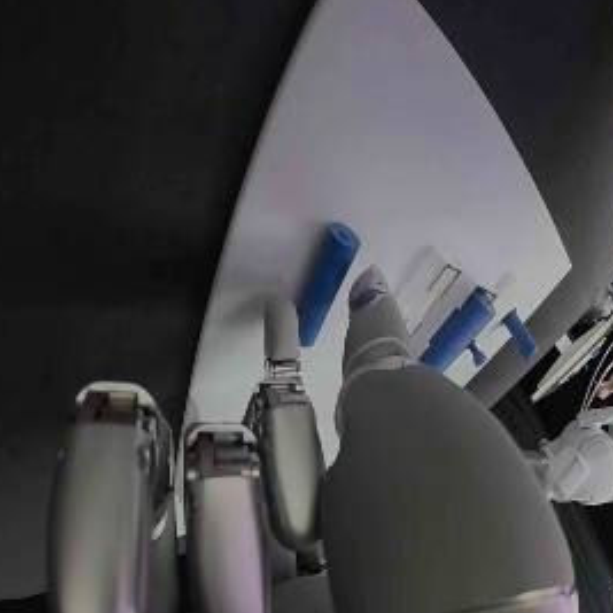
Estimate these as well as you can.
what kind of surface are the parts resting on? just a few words a smooth, pale flat surface
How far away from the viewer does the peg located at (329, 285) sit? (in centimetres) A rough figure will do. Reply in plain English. Measured from the camera, the peg located at (329, 285) is 13 cm away.
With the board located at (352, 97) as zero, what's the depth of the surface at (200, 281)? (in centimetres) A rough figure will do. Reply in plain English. From the viewpoint, the surface at (200, 281) is farther than the board located at (352, 97) by approximately 3 cm.
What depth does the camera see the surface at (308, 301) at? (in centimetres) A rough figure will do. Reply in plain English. From the look of it, the surface at (308, 301) is 14 cm from the camera.
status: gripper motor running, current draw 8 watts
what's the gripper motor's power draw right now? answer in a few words 8 watts
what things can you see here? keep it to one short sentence there are some blue parts including cylinders, a pale flat surface, a white slotted piece and grey robot fingers.
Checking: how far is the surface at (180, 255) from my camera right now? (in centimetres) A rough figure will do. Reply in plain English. The range from the camera to the surface at (180, 255) is 12 cm.
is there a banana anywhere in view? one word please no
